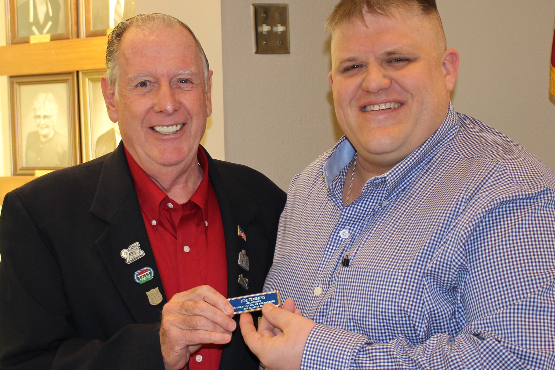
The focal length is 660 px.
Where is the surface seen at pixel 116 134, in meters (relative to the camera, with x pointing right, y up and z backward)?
(-0.84, 0.26, -3.41)

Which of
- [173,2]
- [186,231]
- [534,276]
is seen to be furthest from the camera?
[173,2]

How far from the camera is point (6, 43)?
141 inches

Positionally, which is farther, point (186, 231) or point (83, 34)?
point (83, 34)

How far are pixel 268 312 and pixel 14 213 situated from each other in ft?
2.48

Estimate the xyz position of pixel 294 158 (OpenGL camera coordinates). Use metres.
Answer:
(0.07, 0.12, -2.97)

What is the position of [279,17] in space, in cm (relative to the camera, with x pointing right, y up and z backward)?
(1, 72, -284)

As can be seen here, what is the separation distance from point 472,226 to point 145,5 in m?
1.85

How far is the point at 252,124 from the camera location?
2.78m

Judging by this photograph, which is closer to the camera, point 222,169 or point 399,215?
point 399,215

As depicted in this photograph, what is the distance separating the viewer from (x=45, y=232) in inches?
68.9

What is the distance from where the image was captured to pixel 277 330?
5.16 feet

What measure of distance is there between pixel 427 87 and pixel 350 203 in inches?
14.3

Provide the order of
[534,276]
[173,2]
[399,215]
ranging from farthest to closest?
[173,2]
[399,215]
[534,276]

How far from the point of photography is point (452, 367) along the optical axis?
1.32 meters

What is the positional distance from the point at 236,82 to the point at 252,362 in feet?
3.97

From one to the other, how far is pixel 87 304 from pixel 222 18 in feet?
4.48

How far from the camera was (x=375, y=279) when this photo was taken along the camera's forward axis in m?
1.53

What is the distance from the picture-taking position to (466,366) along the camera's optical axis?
1310 millimetres

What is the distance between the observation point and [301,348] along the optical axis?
56.8 inches

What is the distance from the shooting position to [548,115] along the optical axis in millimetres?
3183

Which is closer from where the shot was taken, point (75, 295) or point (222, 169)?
point (75, 295)

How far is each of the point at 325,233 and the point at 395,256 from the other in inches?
11.3
